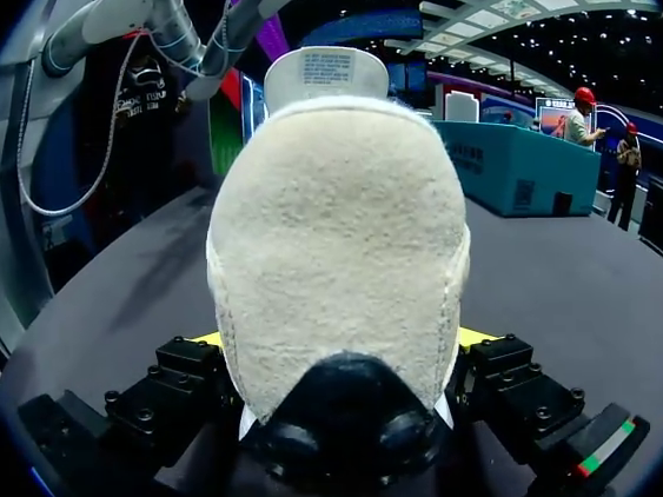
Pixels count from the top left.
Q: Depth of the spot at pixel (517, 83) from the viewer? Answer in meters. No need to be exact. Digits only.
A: 4.80
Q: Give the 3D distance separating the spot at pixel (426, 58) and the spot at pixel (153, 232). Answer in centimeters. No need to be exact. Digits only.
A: 761
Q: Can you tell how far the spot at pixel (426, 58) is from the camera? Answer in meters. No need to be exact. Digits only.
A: 5.04
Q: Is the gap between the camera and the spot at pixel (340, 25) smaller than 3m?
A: nope
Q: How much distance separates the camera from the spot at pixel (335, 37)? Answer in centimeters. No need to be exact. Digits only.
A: 457
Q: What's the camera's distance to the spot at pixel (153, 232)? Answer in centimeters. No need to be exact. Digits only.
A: 31
